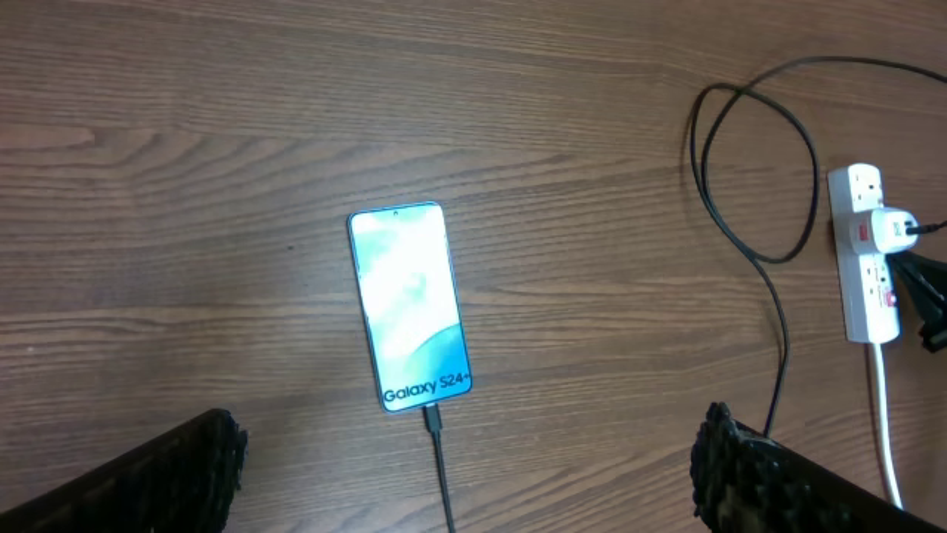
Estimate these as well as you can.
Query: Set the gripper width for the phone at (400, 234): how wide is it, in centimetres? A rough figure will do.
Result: About 7 cm
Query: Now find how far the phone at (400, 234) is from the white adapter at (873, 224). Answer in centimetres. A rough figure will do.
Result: About 51 cm
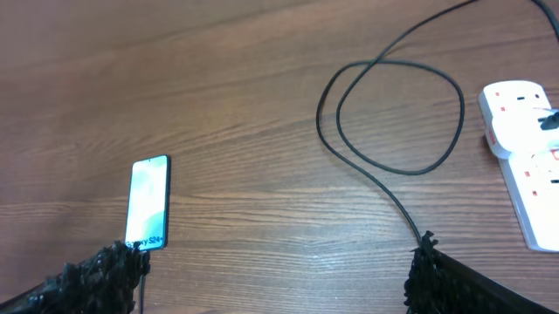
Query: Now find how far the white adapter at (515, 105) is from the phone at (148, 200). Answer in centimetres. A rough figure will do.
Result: About 54 cm
